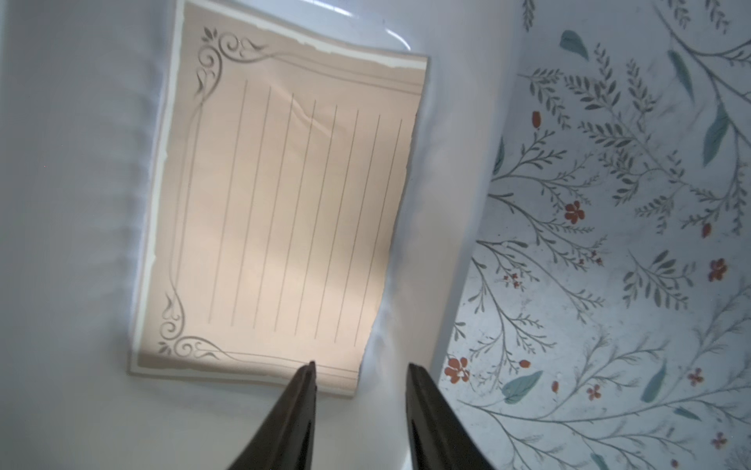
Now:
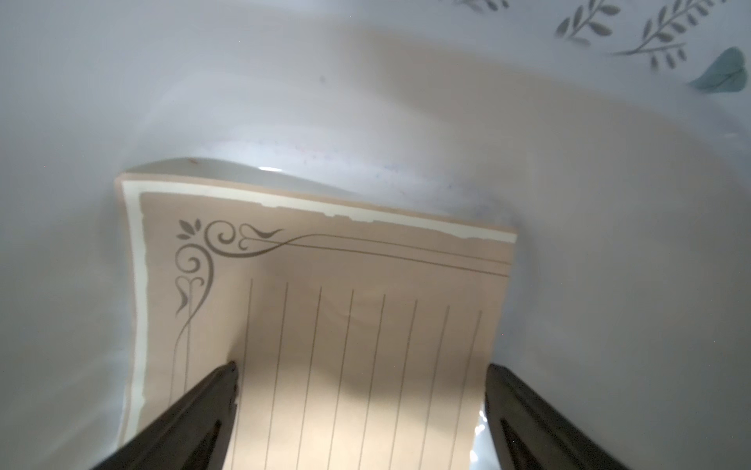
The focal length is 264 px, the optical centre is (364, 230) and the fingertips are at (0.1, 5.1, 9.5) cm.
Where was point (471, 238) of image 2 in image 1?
[397, 67]
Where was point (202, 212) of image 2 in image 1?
[219, 24]
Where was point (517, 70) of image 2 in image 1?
out of view
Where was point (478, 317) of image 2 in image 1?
[399, 124]
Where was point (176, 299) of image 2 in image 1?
[195, 85]
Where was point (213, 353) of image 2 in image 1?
[216, 131]
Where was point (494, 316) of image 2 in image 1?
[410, 123]
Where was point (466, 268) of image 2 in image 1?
[392, 86]
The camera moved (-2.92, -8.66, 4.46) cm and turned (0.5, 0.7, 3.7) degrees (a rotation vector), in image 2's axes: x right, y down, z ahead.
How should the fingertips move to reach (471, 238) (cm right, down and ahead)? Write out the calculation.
In image 1: (397, 67)
Lens distortion: small, but non-square pixels can throw off triangulation
Estimated depth ≈ 10.4 cm
Right of the camera = (x − centre x) × depth / focal length = (471 − 364) × 10.4 / 264 = 4.2 cm
Down from the camera = (y − centre y) × depth / focal length = (238 − 230) × 10.4 / 264 = 0.3 cm
Offset = (right, down, depth) − fingertips = (4.2, 0.3, 10.4) − (0.1, 5.1, 9.5) = (4.1, -4.8, 0.9) cm
Between the fingers? no
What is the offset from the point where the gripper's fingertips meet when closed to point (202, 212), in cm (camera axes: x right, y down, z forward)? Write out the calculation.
In image 1: (219, 24)
Lens distortion: small, but non-square pixels can throw off triangulation
Estimated depth ≈ 9.1 cm
Right of the camera = (x − centre x) × depth / focal length = (202 − 364) × 9.1 / 264 = -5.6 cm
Down from the camera = (y − centre y) × depth / focal length = (212 − 230) × 9.1 / 264 = -0.6 cm
Offset = (right, down, depth) − fingertips = (-5.6, -0.6, 9.1) − (0.1, 5.1, 9.5) = (-5.7, -5.7, -0.4) cm
Between the fingers? no
